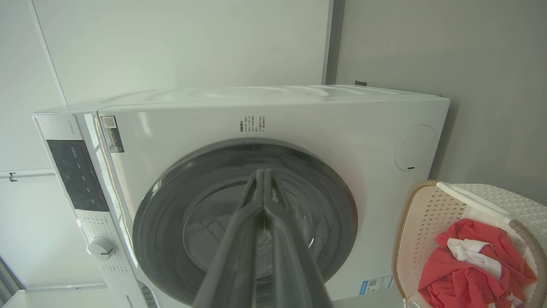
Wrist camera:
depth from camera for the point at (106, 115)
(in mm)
306 mm.
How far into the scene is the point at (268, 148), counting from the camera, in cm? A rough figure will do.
33 cm.
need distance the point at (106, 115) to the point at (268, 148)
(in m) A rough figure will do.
0.25 m.
